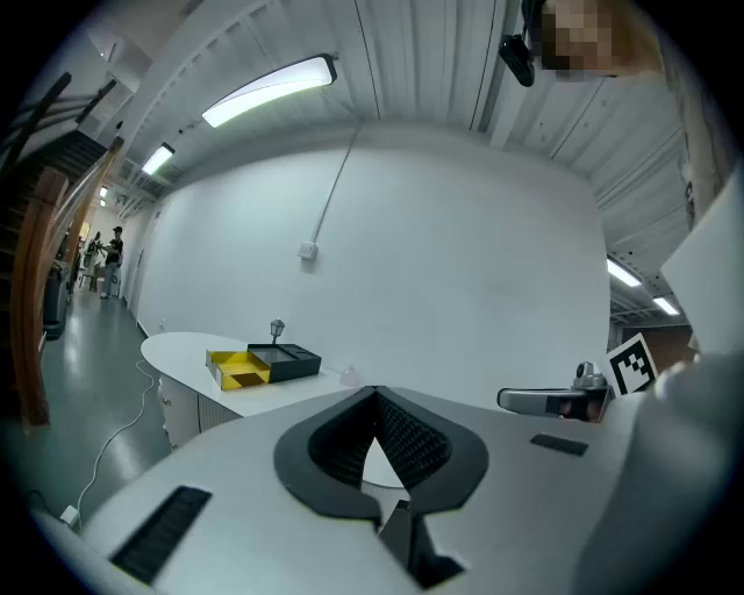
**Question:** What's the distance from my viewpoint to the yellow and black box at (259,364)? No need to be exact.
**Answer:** Approximately 59 cm

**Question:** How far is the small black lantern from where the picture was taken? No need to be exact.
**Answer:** Approximately 79 cm

